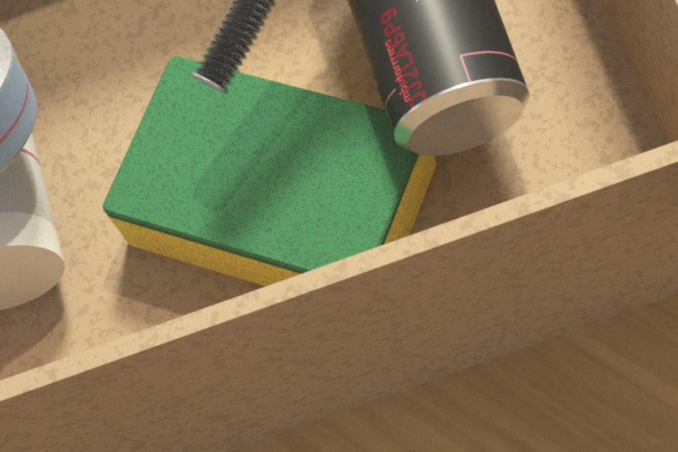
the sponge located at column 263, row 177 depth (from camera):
25 inches
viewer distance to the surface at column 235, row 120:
25 inches
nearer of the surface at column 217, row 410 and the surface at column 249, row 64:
the surface at column 217, row 410
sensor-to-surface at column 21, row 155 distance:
26 inches
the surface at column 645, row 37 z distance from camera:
24 inches
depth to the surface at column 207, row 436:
24 inches
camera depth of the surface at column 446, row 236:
20 inches
